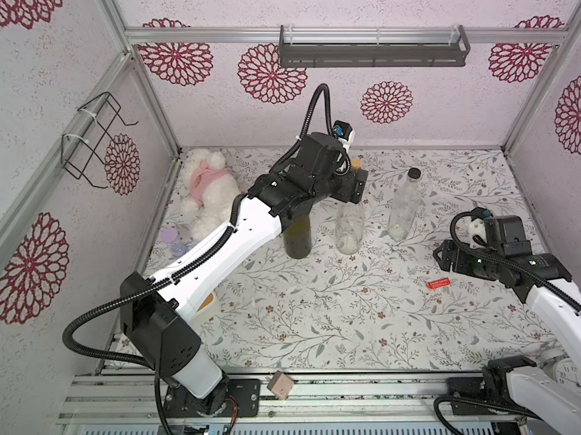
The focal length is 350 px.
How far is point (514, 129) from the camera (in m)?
1.21
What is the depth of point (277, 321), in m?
0.86
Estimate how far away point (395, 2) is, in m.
0.90
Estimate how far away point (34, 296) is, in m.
0.68
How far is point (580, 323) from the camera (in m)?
0.48
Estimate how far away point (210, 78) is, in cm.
106.5
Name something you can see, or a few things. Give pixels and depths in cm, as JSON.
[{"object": "small wooden block", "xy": [281, 386], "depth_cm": 75.4}]
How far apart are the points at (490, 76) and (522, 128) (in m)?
0.24
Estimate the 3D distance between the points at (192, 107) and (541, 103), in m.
1.11
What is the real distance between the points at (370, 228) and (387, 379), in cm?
39.1
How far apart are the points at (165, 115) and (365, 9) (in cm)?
71.3
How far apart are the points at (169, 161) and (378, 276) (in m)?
0.84
